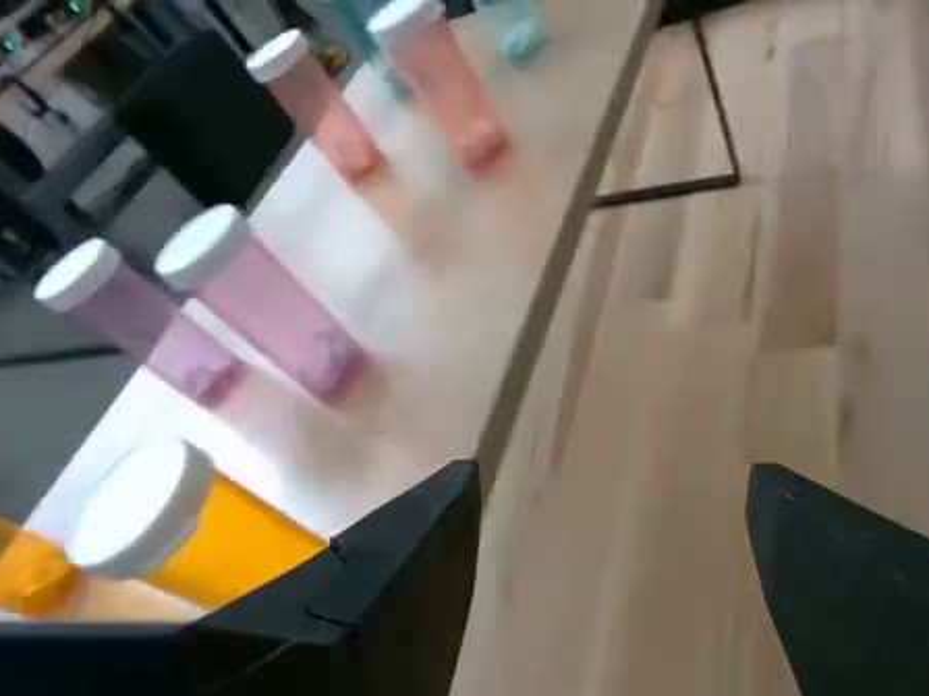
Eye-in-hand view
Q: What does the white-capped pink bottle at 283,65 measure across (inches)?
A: Best guess: 1.0 inches.
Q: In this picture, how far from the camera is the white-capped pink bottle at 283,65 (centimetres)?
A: Its depth is about 27.4 centimetres.
